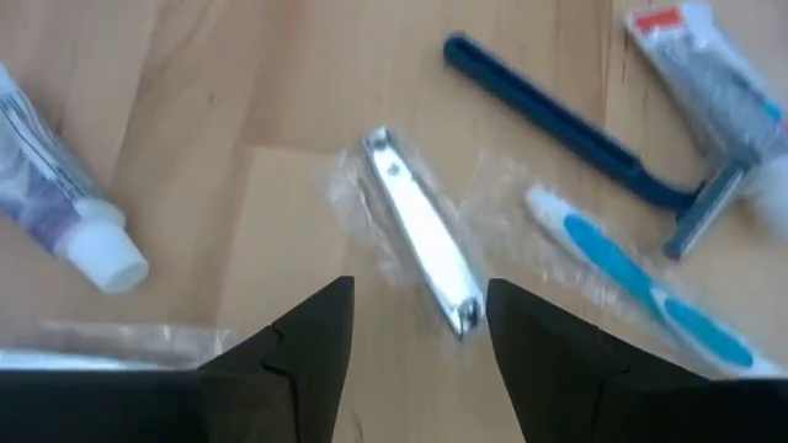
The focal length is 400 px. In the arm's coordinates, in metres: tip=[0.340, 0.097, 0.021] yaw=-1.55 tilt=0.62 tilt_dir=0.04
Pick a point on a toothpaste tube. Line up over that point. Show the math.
Toothpaste tube: at (53, 201)
Going straight down, the gripper lands at: (423, 300)
Error right in the image ≈ -0.116 m
Error up in the image ≈ 0.029 m
Image right, in the arm's axes = (cos(yaw), sin(yaw)) = (cos(-1.55), sin(-1.55)) = (0.021, -1.000)
Image up, in the arm's axes = (-sin(yaw), cos(yaw)) = (1.000, 0.021)
Move = error right × image right + error up × image up = -0.116 × (0.021, -1.000) + 0.029 × (1.000, 0.021) = (0.027, 0.117) m
New position = tip + move = (0.340, 0.097) + (0.027, 0.117) = (0.367, 0.214) m
Length of the move = √(0.027² + 0.117²) = 0.120 m
Lined up to begin with (within 0.02 m)? 0.120 ≥ 0.02, so no
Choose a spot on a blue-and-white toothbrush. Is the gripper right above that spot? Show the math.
Blue-and-white toothbrush: at (718, 343)
Going straight down, the gripper lands at: (423, 300)
Error right in the image ≈ 0.095 m
Error up in the image ≈ -0.014 m
Image right, in the arm's axes = (cos(yaw), sin(yaw)) = (cos(-1.55), sin(-1.55)) = (0.021, -1.000)
Image up, in the arm's axes = (-sin(yaw), cos(yaw)) = (1.000, 0.021)
Move = error right × image right + error up × image up = 0.095 × (0.021, -1.000) + (-0.014) × (1.000, 0.021) = (-0.012, -0.095) m
New position = tip + move = (0.340, 0.097) + (-0.012, -0.095) = (0.328, 0.002) m
Length of the move = √((-0.012)² + (-0.095)²) = 0.096 m
Lined up (within 0.02 m)? 0.096 ≥ 0.02, so no
